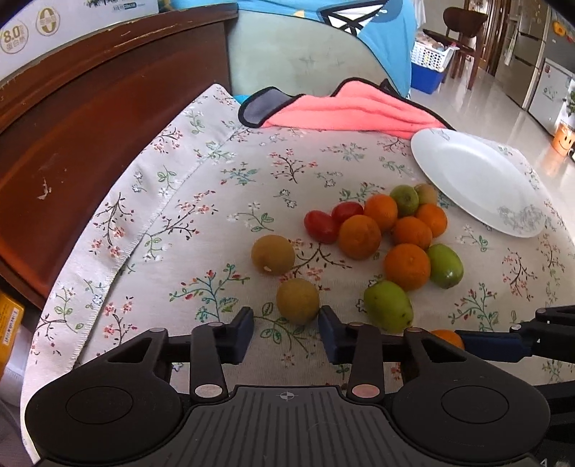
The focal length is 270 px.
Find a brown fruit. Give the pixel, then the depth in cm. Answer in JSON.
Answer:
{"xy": [297, 301], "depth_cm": 15.4}

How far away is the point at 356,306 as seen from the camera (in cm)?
17.5

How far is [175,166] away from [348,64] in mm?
316

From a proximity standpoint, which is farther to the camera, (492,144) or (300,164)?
(492,144)

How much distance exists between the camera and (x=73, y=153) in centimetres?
16.2

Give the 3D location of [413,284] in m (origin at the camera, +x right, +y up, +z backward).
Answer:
(0.085, -0.025, -0.167)

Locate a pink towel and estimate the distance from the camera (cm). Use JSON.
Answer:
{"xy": [359, 111], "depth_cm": 32.1}

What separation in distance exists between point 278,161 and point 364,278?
15.7cm

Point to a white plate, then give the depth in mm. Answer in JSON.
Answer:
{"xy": [474, 180], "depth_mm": 264}

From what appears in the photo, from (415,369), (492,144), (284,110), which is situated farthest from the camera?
(492,144)

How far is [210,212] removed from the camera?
0.23 metres

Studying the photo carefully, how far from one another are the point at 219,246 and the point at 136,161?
0.13m

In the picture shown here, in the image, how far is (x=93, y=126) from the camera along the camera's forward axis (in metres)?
0.17

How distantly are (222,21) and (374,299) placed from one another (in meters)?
0.44

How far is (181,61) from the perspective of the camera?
25.9cm

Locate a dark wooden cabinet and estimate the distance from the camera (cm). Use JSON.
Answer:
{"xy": [90, 126], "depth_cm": 17.0}

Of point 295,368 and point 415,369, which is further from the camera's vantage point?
point 295,368

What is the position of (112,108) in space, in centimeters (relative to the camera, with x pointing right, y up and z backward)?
(-16.6, 13.1, -18.7)

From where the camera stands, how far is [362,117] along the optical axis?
320 mm

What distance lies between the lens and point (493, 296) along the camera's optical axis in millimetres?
173

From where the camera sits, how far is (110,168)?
21.0 cm

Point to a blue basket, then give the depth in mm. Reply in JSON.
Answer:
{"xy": [428, 75], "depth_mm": 1283}
